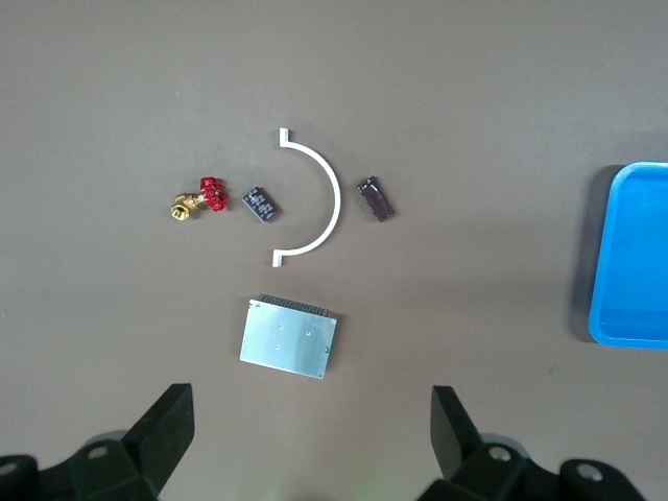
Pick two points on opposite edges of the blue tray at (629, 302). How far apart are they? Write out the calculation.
Physical size ≈ 26.2 cm
Edge pixels: (628, 165), (628, 347)
Apparent size = 347 - 165 = 182 px
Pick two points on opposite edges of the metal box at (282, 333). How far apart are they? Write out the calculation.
Physical size ≈ 13.1 cm
Edge pixels: (245, 325), (331, 345)
Apparent size = sqrt((331 - 245)^2 + (345 - 325)^2) = 88 px
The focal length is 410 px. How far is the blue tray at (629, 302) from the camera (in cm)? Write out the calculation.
Depth = focal length * physical size / apparent size = 410 * 26.2 / 182 = 59.0 cm
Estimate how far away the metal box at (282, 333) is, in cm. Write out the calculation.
Depth = focal length * physical size / apparent size = 410 * 13.1 / 88 = 61.0 cm
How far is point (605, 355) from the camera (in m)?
0.621
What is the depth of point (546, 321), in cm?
61.7
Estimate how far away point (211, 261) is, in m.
0.622
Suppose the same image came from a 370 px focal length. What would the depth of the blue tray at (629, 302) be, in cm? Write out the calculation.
Depth = focal length * physical size / apparent size = 370 * 26.2 / 182 = 53.3 cm
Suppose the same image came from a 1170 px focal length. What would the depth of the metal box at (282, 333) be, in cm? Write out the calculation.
Depth = focal length * physical size / apparent size = 1170 * 13.1 / 88 = 174.2 cm
